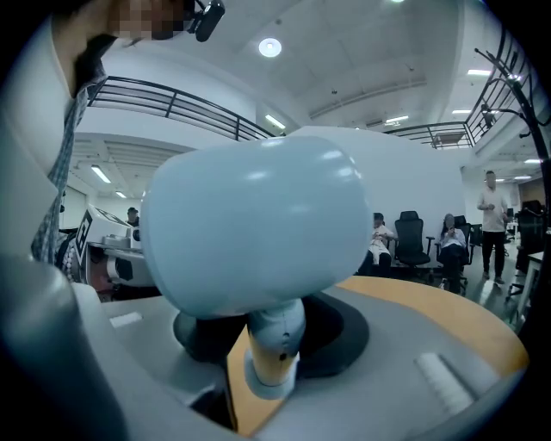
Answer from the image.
Am I right that the spot at pixel (275,108) is closer to the camera than the spot at pixel (362,137), or not? (Y/N) N
Am I right that the spot at pixel (180,130) is closer to the camera than the spot at pixel (377,288), or not? (Y/N) N
Am I right that the spot at pixel (286,130) is closer to the camera than the spot at pixel (393,246), or not? (Y/N) N
Tell me the distance between the camera and the spot at pixel (184,121). Use feet. Digits only. 5.5
